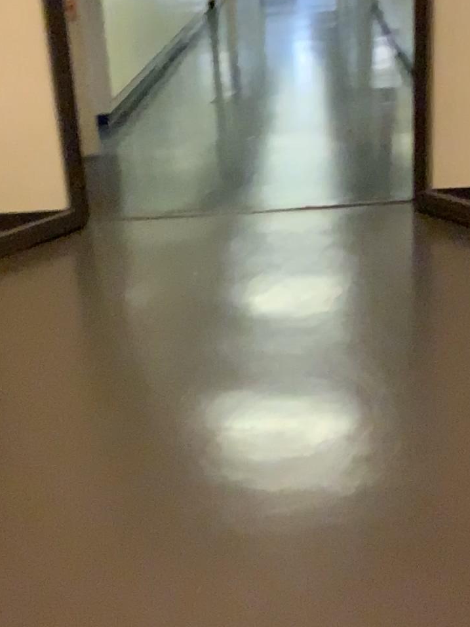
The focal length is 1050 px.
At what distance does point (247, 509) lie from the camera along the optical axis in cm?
278

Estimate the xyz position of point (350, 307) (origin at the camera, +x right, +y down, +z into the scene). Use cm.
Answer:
(44, -2, 407)

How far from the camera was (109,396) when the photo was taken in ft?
11.4

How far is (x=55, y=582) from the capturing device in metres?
2.52

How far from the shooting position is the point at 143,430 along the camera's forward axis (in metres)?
3.23

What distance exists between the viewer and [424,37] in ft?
16.3

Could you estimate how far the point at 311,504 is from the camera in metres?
2.79

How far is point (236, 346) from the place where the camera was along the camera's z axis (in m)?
3.79

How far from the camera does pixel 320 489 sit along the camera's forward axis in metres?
2.85

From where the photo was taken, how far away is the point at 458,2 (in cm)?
484
